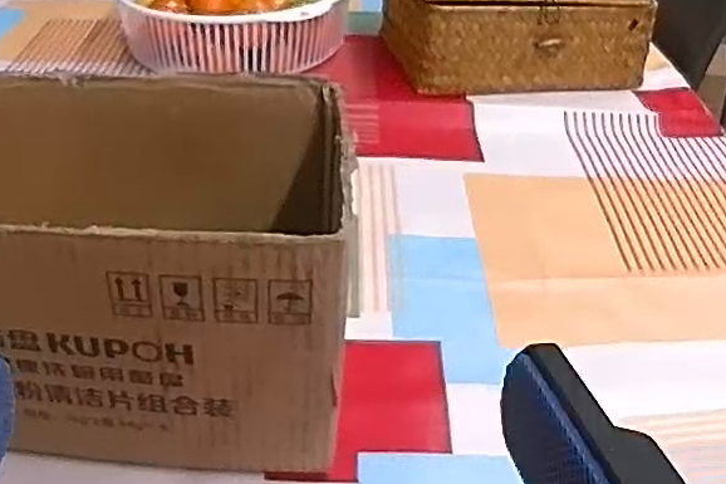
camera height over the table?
0.329 m
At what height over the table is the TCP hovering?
0.232 m
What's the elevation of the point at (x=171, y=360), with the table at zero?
0.087 m
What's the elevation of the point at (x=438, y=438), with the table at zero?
0.000 m
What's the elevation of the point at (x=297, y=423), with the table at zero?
0.047 m
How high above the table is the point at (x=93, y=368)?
0.078 m
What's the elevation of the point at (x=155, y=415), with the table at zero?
0.048 m
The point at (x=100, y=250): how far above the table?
0.145 m
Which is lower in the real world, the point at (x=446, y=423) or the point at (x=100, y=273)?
the point at (x=446, y=423)
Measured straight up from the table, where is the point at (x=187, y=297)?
0.123 m
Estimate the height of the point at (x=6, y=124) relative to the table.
0.118 m
